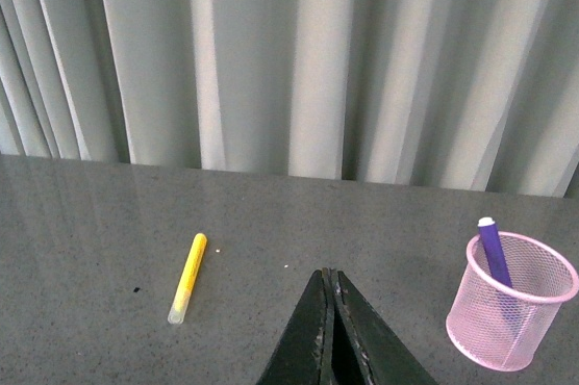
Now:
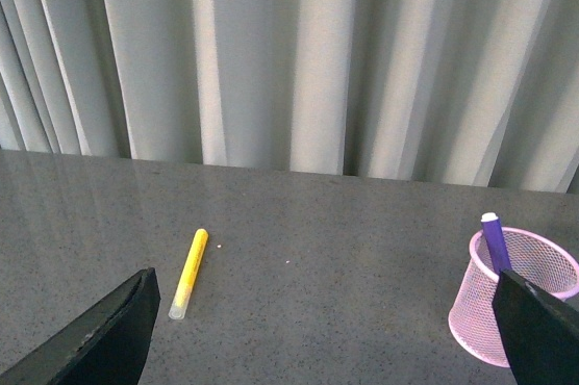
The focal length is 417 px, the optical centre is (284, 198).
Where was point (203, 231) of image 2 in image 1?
[202, 236]
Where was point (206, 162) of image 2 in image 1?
[205, 167]
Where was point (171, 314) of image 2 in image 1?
[170, 319]
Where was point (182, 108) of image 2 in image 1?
[181, 113]
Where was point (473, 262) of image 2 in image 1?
[470, 267]
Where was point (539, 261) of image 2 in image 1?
[536, 266]
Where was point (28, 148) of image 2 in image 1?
[28, 153]
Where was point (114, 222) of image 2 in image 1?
[113, 226]
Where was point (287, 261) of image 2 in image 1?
[286, 266]
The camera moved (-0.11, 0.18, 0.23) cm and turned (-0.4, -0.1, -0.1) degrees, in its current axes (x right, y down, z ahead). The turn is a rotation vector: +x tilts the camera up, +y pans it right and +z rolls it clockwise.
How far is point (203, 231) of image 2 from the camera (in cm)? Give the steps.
Same point in image 1: (202, 236)
Lens distortion: small
Without the rotation = (202, 236) rotated by (0.4, 0.1, 0.1) degrees = (203, 233)
Parallax in y = 233 - 231 = 2 px, too small to triangulate
Depth ≈ 50.6 cm
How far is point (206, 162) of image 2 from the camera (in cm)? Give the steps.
Same point in image 1: (205, 167)
Lens distortion: small
Without the rotation = (205, 167) rotated by (0.4, 0.1, 0.1) degrees = (206, 164)
Parallax in y = 164 - 162 = 2 px, too small to triangulate
Depth ≈ 69.5 cm
